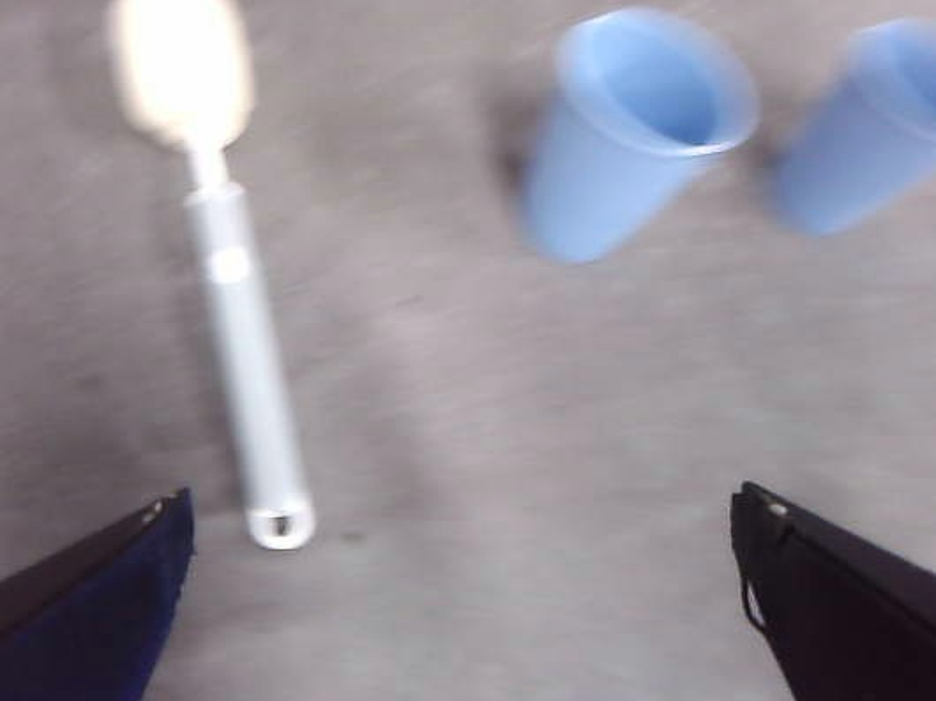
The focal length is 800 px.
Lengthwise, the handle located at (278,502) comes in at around 164 mm.
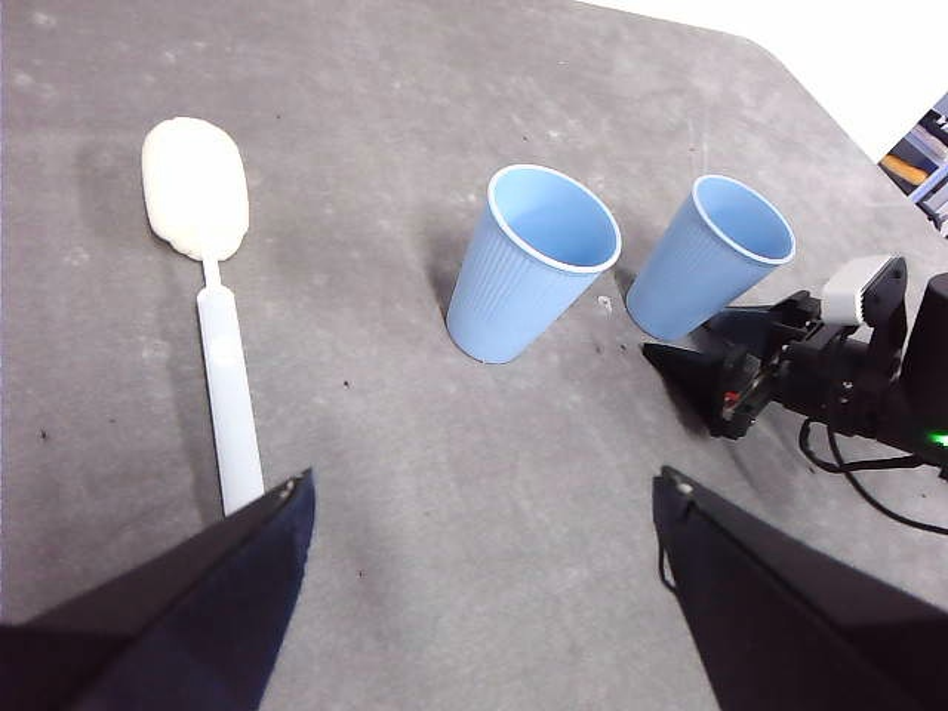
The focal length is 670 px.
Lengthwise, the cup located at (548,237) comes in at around 121 mm.
